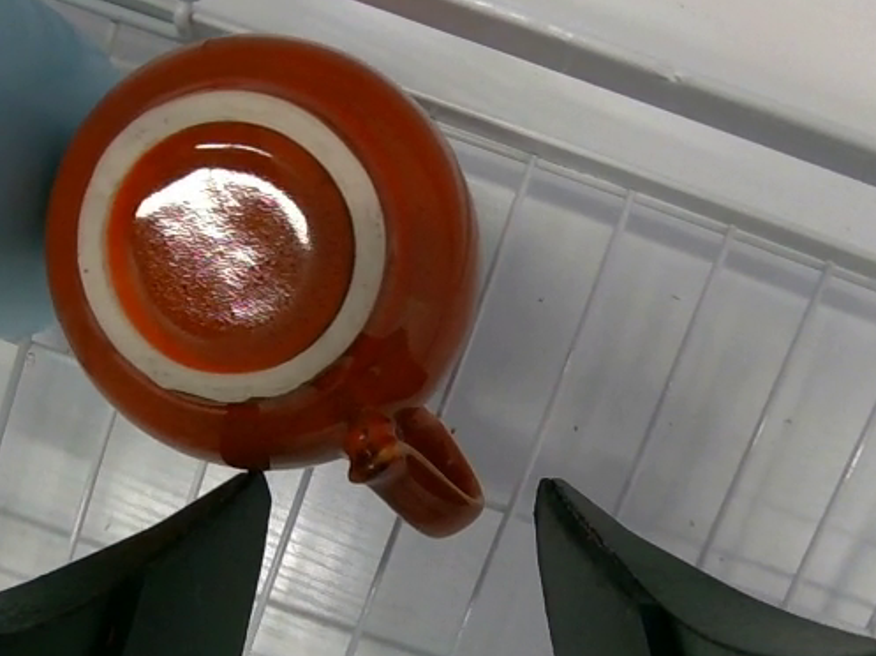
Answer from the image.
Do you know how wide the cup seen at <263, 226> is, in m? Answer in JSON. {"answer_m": 0.072}
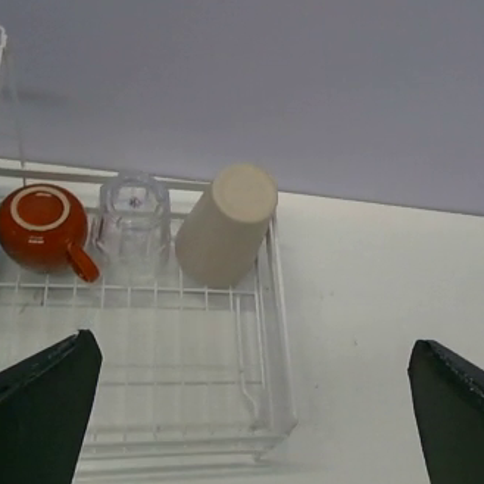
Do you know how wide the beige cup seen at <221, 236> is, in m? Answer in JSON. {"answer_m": 0.069}
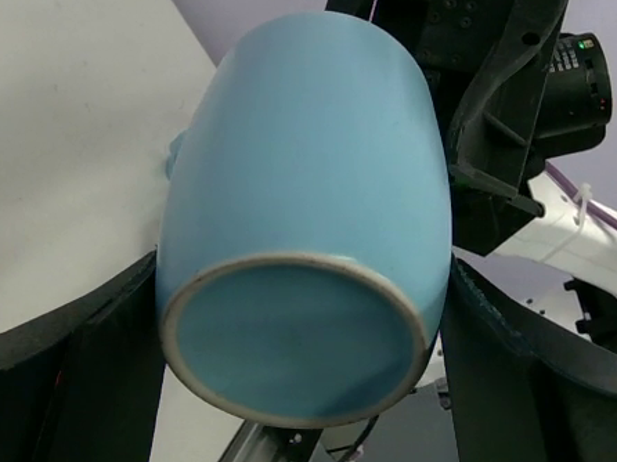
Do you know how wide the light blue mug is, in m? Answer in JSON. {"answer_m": 0.066}
